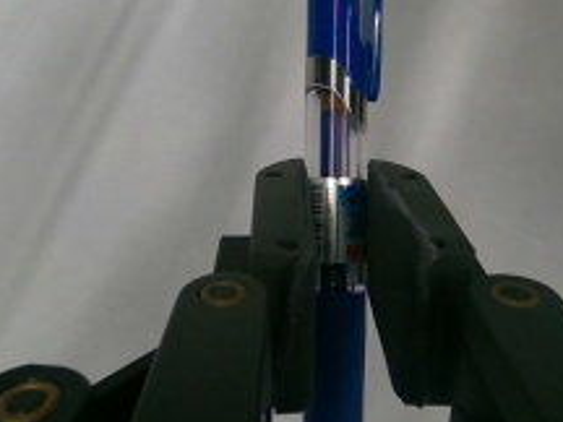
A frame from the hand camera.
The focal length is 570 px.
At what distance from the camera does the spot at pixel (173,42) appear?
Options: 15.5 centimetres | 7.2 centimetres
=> 15.5 centimetres
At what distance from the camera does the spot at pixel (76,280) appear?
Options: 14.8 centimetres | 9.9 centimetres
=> 14.8 centimetres
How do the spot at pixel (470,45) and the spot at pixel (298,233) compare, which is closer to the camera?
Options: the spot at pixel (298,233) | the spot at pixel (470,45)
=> the spot at pixel (298,233)
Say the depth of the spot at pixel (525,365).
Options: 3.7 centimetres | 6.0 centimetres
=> 6.0 centimetres
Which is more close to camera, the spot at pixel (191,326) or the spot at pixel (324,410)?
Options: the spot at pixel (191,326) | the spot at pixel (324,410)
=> the spot at pixel (191,326)
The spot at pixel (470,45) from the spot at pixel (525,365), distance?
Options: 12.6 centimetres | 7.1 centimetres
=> 12.6 centimetres
